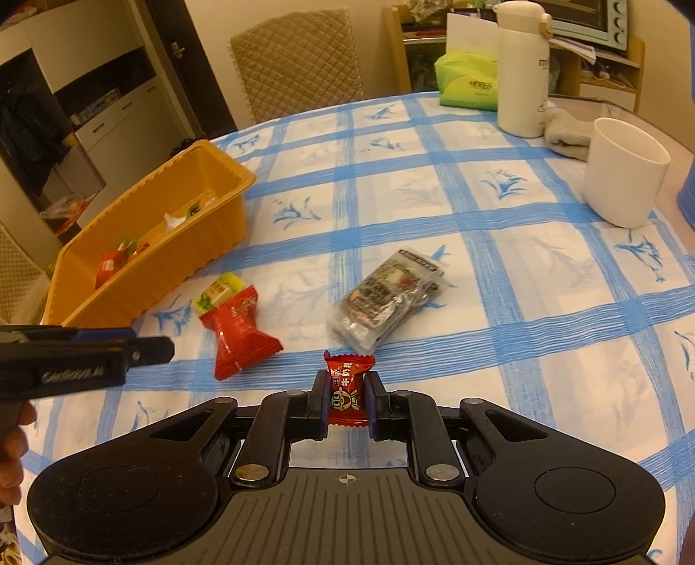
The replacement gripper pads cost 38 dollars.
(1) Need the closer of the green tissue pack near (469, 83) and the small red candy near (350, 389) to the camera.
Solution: Comparing the green tissue pack near (469, 83) and the small red candy near (350, 389), the smaller distance from the camera belongs to the small red candy.
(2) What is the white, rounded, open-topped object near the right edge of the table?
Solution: A white mug
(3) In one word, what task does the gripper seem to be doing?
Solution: Grasping
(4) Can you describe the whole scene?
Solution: A black gripper reaches over a table covered with a blue and white checked cloth and holds a small red wrapper. Several other packets lie nearby, with an orange tray on the left and a white flask and cup on the right. A chair, cabinets and shelving are visible in the background.
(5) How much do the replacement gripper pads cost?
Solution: The replacement gripper pads cost 38 dollars.
